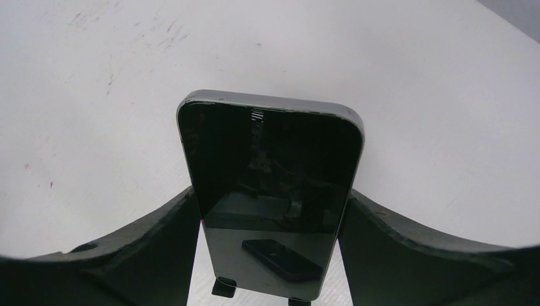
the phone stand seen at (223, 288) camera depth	8in
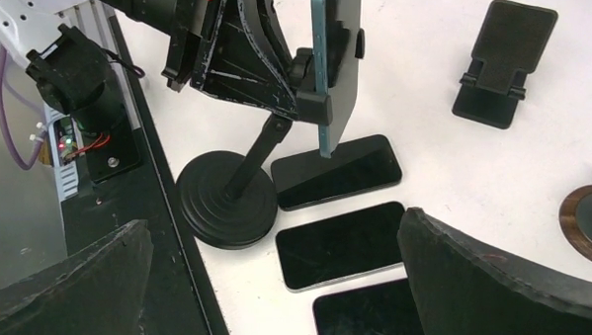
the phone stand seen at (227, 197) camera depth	18in
